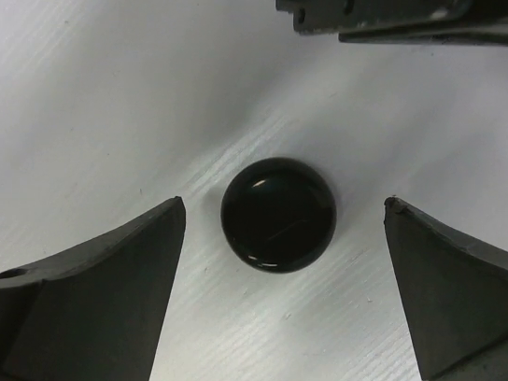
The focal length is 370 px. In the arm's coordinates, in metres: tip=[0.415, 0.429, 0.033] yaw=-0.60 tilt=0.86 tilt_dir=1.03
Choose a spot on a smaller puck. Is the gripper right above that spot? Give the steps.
Smaller puck: pixel (279, 206)
Going straight down, the gripper lands at: (284, 204)
Error right in the picture ≈ -0.001 m
Error up in the picture ≈ 0.000 m
Picture right, in the arm's axes = (cos(yaw), sin(yaw)) = (cos(-0.60), sin(-0.60)) = (0.825, -0.565)
Picture up, in the arm's axes = (-sin(yaw), cos(yaw)) = (0.565, 0.825)
Move = error right · picture right + error up · picture up = -0.001 · (0.825, -0.565) + 0.000 · (0.565, 0.825) = (-0.001, 0.001) m
New position = tip + move = (0.415, 0.429) + (-0.001, 0.001) = (0.414, 0.430) m
Length of the move = √((-0.001)² + 0.001²) = 0.001 m
Lined up (within 0.02 m)? 0.001 < 0.02, so yes
